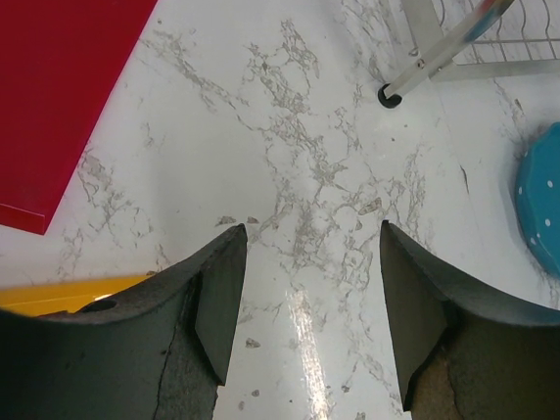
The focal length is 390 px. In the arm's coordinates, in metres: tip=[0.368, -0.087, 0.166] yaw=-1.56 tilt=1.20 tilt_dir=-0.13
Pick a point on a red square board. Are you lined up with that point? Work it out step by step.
Red square board: pixel (76, 8)
Going straight down, the gripper lands at: (245, 268)
Offset right in the image: about -0.137 m
Offset up in the image: about 0.185 m
Image right, in the arm's axes = (cos(yaw), sin(yaw)) = (cos(-1.56), sin(-1.56)) = (0.011, -1.000)
Image up, in the arm's axes = (-sin(yaw), cos(yaw)) = (1.000, 0.011)
Move = offset right * image right + offset up * image up = -0.137 * (0.011, -1.000) + 0.185 * (1.000, 0.011) = (0.183, 0.139) m
Goal = tip + move = (0.368, -0.087) + (0.183, 0.139) = (0.551, 0.052) m
Distance to move = sqrt(0.183^2 + 0.139^2) = 0.230 m
Lined up (within 0.02 m)? 0.230 >= 0.02, so no
